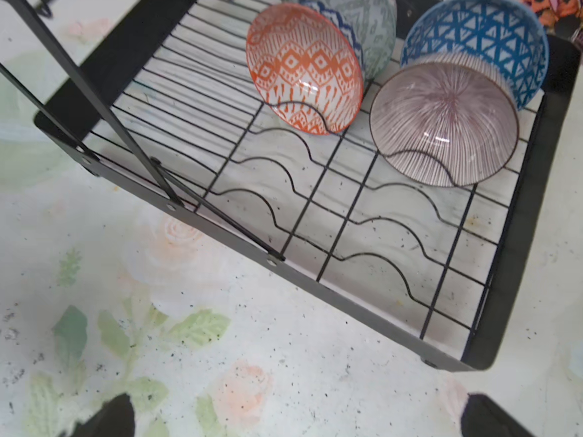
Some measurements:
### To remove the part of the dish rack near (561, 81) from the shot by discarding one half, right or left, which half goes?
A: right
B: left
A

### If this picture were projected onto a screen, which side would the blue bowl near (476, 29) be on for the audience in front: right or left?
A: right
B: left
A

